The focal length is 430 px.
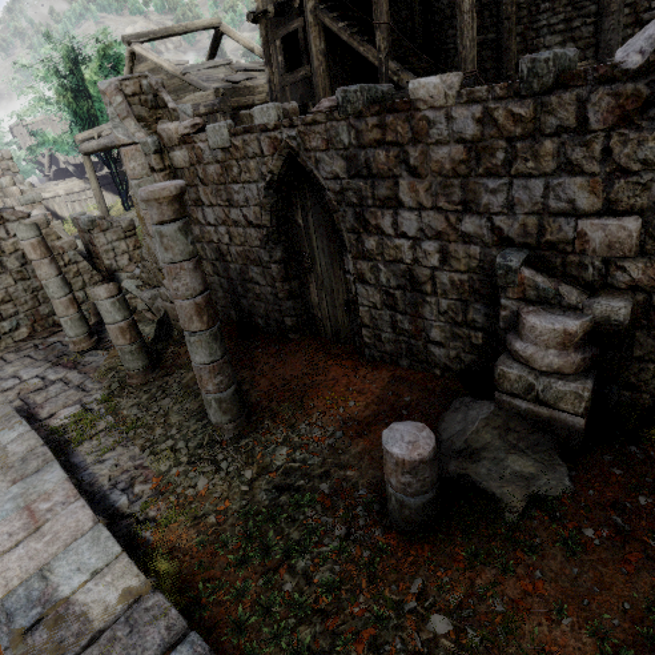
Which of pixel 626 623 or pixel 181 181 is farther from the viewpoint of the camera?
pixel 181 181

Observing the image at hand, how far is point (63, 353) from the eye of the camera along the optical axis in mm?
11573

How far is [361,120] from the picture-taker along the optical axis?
595cm

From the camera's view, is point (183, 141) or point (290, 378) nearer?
point (290, 378)

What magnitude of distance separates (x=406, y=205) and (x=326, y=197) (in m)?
1.52

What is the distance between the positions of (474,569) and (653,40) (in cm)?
506

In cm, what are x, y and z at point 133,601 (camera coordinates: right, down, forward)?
(-199, 282, 440)

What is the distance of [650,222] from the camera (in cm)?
420

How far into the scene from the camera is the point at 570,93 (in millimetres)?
4236

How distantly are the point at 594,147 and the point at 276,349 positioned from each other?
6463 mm

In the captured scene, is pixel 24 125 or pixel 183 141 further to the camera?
pixel 24 125

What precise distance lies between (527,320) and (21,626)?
6228 millimetres

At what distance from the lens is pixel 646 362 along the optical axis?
15.6 feet

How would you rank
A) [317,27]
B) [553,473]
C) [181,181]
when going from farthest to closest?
[317,27], [181,181], [553,473]

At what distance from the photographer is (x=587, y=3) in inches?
396

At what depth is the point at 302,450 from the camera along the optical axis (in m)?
6.11

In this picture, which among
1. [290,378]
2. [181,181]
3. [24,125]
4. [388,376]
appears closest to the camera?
[181,181]

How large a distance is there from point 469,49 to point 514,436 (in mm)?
9436

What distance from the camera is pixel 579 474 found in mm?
4620

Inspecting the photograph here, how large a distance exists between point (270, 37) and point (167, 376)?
1138 centimetres

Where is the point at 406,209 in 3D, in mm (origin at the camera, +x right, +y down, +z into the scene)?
(1127, -1664, 6017)

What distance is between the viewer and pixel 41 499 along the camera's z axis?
595cm

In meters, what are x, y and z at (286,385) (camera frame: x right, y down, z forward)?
(-0.72, 1.05, 7.70)
